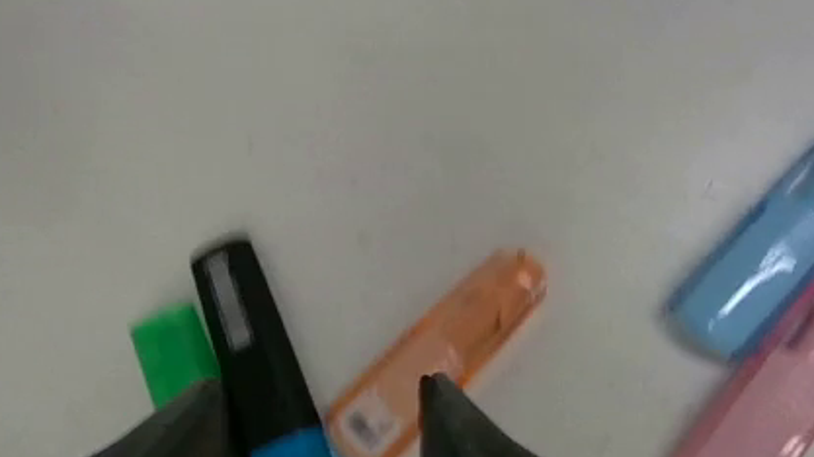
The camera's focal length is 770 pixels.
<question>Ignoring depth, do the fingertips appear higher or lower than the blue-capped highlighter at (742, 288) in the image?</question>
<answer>The fingertips are lower in the image.</answer>
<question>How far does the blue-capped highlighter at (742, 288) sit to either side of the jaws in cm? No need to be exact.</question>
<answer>Approximately 12 cm to the right.</answer>
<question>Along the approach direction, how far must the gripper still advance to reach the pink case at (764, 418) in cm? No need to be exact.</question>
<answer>3 cm or so.</answer>
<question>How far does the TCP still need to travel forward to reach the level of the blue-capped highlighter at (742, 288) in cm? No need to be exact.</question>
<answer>Around 6 cm forward.</answer>
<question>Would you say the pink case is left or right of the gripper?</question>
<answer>Right, as far as I can tell.</answer>
